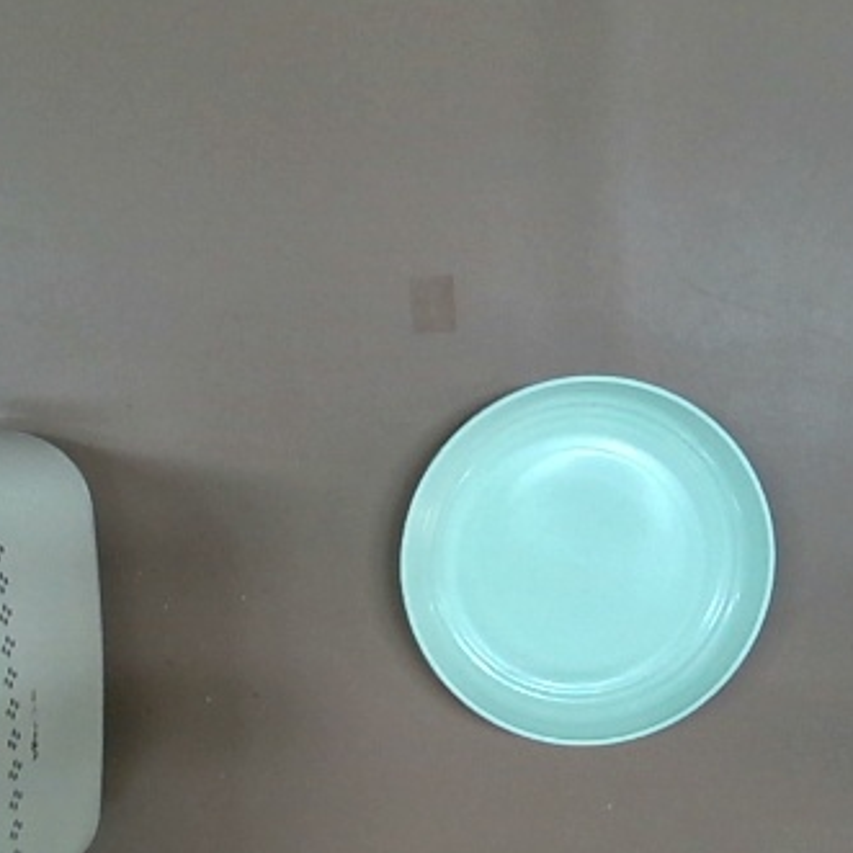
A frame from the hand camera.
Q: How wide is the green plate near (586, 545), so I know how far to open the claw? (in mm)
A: 198mm
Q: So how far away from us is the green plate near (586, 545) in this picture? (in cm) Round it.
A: 54cm
